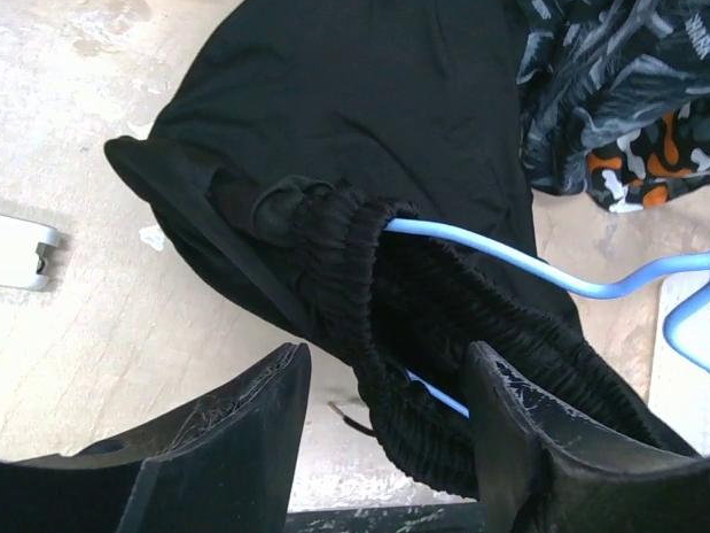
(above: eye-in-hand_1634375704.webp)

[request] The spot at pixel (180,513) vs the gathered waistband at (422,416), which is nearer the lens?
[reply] The spot at pixel (180,513).
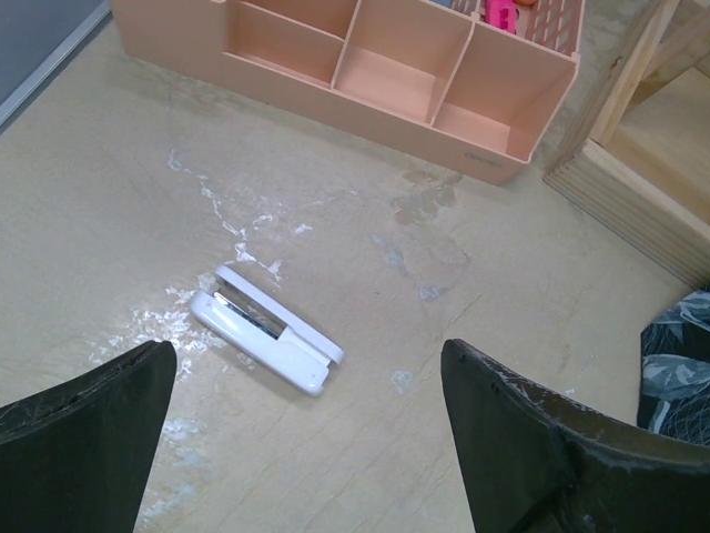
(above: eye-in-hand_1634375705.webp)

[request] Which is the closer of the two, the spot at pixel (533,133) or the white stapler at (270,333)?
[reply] The white stapler at (270,333).
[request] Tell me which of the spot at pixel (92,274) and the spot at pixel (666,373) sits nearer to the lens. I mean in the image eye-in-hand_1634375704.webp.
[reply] The spot at pixel (92,274).
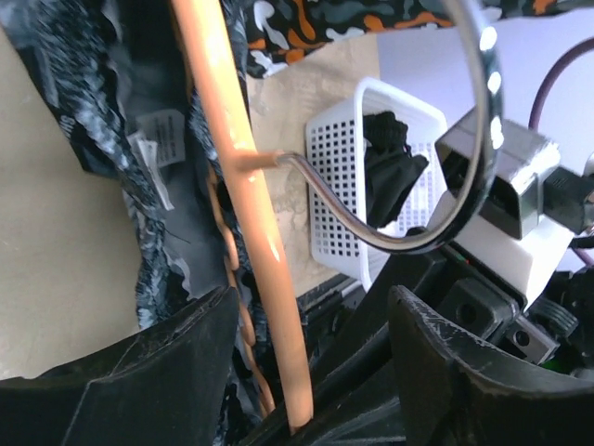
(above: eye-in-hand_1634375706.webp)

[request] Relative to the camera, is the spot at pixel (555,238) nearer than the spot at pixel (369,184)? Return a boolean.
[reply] True
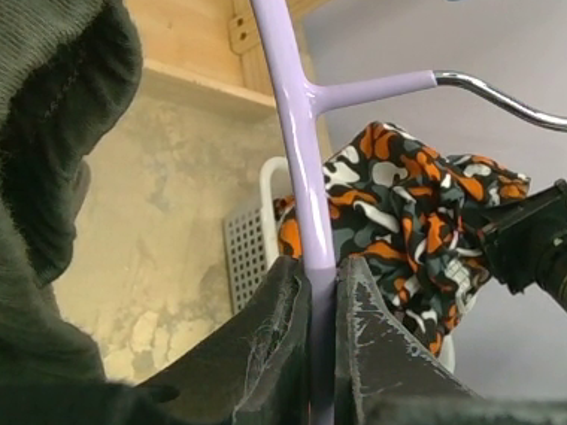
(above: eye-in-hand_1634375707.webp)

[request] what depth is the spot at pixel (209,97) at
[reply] 760 mm.
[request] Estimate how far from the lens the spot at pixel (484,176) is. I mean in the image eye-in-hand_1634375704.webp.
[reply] 388 mm.
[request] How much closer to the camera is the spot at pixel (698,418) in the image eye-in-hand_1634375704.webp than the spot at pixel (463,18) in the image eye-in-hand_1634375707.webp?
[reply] 385 mm.
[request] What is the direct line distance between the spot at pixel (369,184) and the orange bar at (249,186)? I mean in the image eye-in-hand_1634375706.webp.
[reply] 404 mm.
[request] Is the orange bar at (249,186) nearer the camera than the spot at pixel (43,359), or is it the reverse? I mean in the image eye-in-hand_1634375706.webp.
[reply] The orange bar at (249,186).
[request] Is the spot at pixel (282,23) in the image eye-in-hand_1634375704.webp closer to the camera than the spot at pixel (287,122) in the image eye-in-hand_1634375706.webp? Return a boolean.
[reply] True
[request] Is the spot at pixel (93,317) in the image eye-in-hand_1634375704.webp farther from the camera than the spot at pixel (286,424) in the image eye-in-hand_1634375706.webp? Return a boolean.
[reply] True
